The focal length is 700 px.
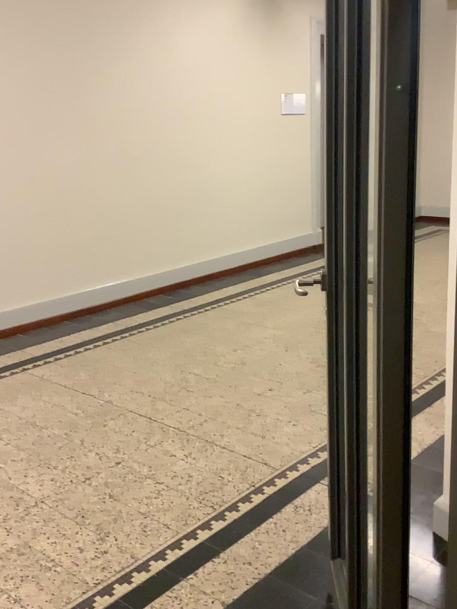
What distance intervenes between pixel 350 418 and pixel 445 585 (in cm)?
79

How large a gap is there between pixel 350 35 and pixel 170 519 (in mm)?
1914

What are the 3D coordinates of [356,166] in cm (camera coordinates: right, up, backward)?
(34, 37, -183)

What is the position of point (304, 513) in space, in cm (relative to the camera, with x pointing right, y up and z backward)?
(29, -81, -276)

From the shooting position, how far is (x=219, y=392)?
399 centimetres

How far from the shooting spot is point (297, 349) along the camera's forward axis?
183 inches

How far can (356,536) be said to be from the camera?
209 cm

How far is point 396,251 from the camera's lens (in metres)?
1.23

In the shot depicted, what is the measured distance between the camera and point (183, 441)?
340 centimetres

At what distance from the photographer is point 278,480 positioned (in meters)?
3.03

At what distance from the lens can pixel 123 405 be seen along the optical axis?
151 inches

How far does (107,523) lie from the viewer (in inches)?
108

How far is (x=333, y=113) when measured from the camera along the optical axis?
75.1 inches

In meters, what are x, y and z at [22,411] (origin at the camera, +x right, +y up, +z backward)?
(-1.11, -0.57, -3.78)
